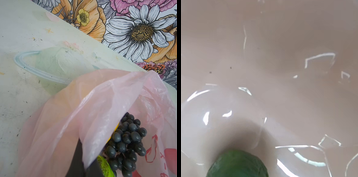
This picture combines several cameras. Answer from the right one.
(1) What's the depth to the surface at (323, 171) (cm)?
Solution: 17.9 cm, roughly.
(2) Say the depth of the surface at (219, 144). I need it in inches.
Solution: Roughly 6.8 in.
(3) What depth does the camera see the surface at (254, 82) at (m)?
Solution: Somewhere near 0.157 m.
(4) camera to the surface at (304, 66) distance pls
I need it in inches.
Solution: Maybe 6.3 in.
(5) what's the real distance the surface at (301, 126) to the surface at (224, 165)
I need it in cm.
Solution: Close to 6.8 cm.
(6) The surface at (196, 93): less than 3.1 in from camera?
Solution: No.
